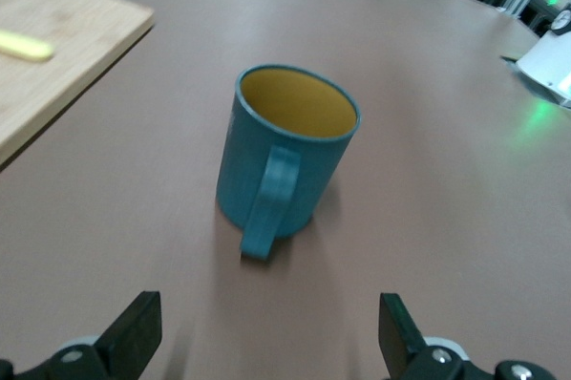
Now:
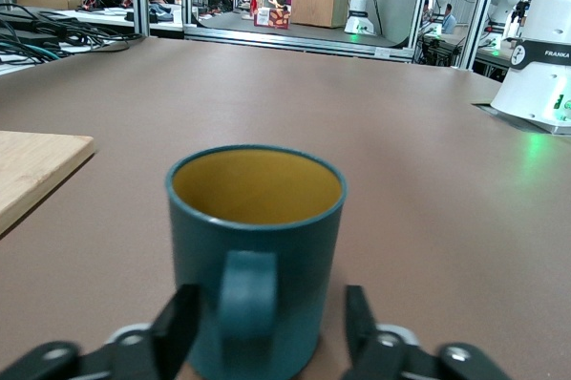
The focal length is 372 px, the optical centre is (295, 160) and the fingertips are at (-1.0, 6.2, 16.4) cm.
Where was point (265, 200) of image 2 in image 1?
[298, 114]
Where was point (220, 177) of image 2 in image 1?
[270, 87]
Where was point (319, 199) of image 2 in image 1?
[338, 124]
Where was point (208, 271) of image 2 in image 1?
[255, 154]
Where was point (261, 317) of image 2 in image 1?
[285, 193]
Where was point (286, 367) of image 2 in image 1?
[286, 228]
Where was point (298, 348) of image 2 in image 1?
[298, 217]
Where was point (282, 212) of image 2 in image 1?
[308, 126]
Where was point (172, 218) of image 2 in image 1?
[234, 110]
